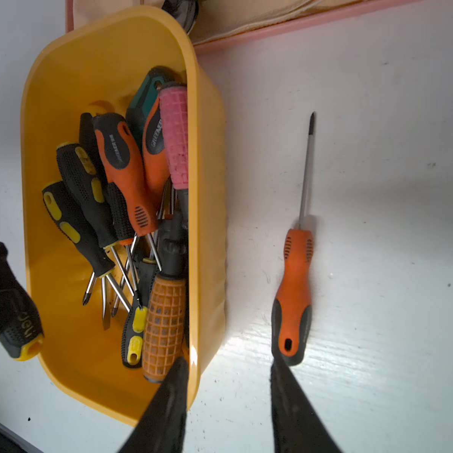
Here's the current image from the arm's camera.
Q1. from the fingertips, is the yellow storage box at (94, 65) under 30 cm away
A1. yes

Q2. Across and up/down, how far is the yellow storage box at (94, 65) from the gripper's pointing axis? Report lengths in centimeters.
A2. 10.5 cm left; 10.3 cm up.

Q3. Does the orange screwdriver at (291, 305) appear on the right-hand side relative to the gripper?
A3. yes

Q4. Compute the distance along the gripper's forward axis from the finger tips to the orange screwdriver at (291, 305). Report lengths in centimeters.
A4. 6.0 cm forward.

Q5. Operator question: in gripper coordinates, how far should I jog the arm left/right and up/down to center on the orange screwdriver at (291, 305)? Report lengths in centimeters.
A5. 4.1 cm right; 2.7 cm down.

